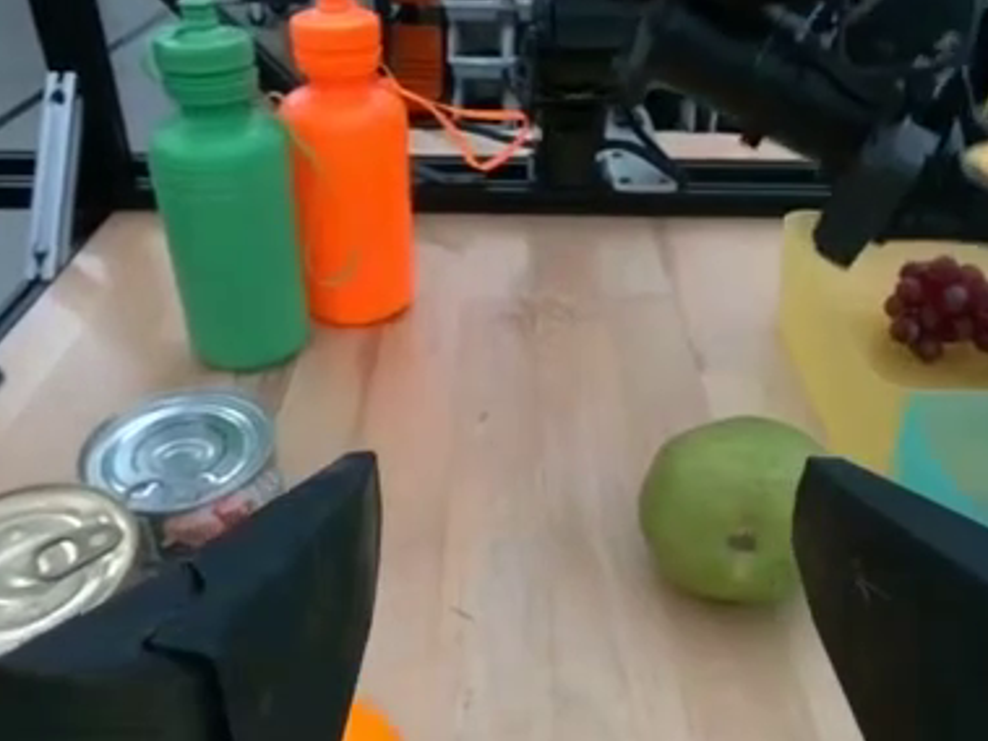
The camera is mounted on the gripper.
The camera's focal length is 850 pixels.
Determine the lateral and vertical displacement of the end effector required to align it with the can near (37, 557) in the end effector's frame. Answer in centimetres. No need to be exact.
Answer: Left: 18 centimetres, then down: 13 centimetres.
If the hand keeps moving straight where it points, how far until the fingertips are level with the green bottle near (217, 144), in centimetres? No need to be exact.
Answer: 33 centimetres.
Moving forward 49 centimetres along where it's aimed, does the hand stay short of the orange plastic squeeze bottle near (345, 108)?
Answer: No.
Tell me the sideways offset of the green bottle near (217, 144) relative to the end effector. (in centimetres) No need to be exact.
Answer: Left: 15 centimetres.
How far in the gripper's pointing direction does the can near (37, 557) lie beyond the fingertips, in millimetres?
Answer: 168 millimetres.
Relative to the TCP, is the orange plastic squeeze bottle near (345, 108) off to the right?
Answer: No.
